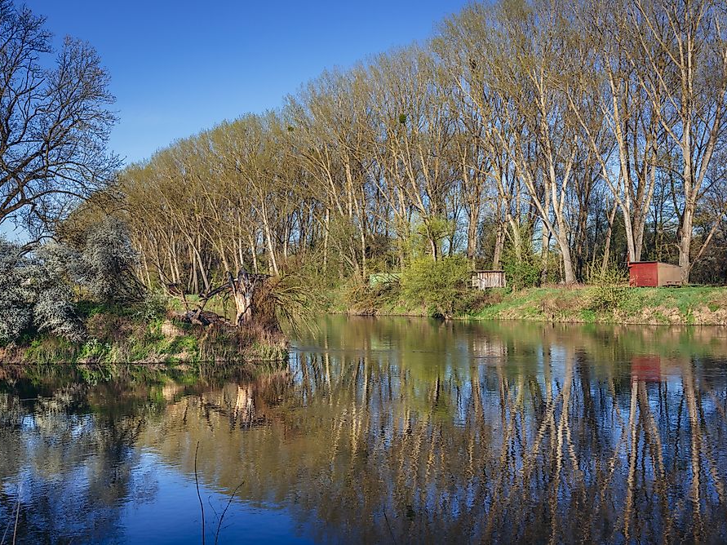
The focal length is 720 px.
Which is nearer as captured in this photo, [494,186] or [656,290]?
[656,290]

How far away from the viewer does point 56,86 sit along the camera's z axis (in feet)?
88.5

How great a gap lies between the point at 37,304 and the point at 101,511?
14867 mm

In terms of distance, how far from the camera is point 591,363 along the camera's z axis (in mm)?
20758

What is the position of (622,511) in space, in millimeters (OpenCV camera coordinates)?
(2922, 2687, 8124)

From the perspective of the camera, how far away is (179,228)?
67.0m

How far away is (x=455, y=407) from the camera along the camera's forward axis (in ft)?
46.7

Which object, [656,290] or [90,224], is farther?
[656,290]

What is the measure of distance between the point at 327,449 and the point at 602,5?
3630cm

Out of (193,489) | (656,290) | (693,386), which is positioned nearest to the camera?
(193,489)

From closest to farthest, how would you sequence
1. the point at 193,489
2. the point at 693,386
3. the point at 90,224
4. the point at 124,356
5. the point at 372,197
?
the point at 193,489
the point at 693,386
the point at 124,356
the point at 90,224
the point at 372,197

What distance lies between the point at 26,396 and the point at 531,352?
1510 centimetres

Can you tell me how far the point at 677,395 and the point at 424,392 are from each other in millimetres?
5356

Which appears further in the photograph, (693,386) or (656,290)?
(656,290)

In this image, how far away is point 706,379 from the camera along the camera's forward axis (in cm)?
1724

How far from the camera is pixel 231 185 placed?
5944 cm

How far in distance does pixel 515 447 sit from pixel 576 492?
2171 millimetres

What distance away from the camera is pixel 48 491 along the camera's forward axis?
9230 mm

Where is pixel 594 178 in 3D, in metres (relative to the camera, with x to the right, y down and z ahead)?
(17.82, -7.27, 55.69)

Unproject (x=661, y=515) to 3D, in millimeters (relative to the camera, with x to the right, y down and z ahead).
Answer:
(3303, 2692, 7996)

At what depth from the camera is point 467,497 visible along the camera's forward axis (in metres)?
8.67

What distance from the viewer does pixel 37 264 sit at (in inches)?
882

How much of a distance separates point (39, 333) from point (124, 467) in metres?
13.7
